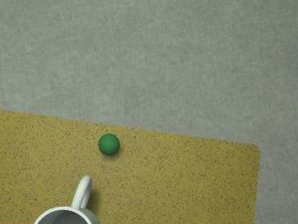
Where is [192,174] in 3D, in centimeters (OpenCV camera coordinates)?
(5.3, 7.7, 45.1)

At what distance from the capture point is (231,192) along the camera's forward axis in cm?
44.9

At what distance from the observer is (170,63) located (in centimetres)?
48.7

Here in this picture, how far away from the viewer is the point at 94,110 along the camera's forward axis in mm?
465

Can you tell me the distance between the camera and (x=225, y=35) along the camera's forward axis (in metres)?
0.500

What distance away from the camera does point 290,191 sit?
17.89 inches

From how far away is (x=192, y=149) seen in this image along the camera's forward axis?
0.459 meters

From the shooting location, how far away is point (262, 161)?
46.2cm

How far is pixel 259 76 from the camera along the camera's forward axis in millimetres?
489

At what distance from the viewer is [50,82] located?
1.546ft
